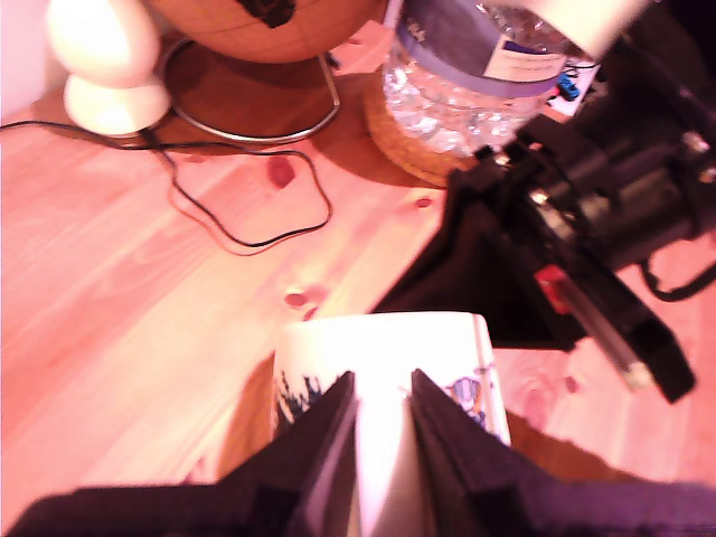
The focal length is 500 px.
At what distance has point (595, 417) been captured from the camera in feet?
1.23

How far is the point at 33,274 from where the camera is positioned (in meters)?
0.35

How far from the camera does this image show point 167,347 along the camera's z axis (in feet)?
1.12

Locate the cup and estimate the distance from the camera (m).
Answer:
(386,348), 0.135 m

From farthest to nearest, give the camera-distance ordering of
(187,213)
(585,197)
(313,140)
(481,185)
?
(313,140) → (187,213) → (481,185) → (585,197)

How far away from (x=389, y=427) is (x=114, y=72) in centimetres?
39.0

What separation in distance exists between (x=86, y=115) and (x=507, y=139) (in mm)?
365

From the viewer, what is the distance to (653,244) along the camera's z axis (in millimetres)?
175

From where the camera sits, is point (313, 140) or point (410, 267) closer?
point (410, 267)

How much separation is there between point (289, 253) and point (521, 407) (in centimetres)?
21.3

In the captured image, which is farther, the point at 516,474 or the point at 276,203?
the point at 276,203

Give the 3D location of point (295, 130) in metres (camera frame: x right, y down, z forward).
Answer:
(-0.072, -0.145, 0.493)

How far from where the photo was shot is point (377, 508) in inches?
4.34

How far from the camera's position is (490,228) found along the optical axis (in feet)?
0.55

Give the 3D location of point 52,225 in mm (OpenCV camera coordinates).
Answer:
(-235, -40, 376)

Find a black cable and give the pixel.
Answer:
[247,214]

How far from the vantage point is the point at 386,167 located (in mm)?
493

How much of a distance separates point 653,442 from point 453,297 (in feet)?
0.90

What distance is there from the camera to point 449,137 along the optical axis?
1.541ft
